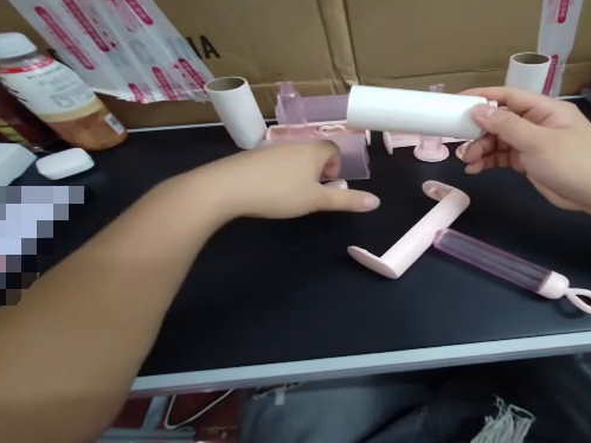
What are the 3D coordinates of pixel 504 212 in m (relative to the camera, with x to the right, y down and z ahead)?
(0.198, -0.008, 0.325)

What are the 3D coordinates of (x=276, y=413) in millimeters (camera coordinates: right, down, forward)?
(-13, 276, 473)

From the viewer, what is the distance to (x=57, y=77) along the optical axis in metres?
0.440

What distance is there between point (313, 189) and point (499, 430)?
0.379 m

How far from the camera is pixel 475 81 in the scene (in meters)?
0.410

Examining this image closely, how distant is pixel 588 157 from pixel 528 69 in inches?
8.79

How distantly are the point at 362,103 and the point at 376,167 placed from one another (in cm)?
15.2

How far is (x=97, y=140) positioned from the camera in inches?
19.98

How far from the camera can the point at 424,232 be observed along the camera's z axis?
0.947 feet

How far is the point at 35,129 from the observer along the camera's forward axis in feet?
1.754

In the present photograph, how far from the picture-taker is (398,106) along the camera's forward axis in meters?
0.248

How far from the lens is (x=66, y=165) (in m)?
0.489

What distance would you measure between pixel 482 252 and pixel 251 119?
0.305m

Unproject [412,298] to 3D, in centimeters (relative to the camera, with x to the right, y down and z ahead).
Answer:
(9.3, 8.1, 29.5)

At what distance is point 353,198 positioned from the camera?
295mm

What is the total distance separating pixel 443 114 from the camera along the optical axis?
240 millimetres
